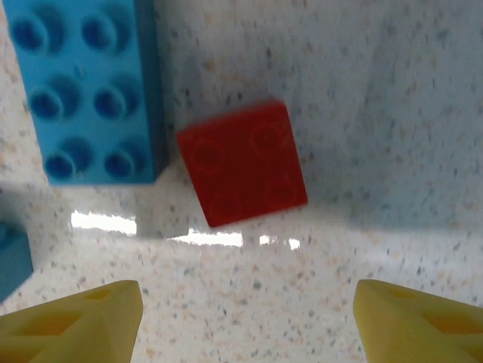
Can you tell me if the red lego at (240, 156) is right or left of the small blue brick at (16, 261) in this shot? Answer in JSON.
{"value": "right"}
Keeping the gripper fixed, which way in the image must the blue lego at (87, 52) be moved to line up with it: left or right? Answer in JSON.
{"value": "right"}
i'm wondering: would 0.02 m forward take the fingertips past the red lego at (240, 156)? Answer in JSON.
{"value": true}
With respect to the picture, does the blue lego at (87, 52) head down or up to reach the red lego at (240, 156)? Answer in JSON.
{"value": "down"}
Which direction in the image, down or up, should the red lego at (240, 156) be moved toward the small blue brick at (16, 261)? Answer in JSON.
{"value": "down"}
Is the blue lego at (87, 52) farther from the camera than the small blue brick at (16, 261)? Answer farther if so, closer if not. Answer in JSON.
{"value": "closer"}
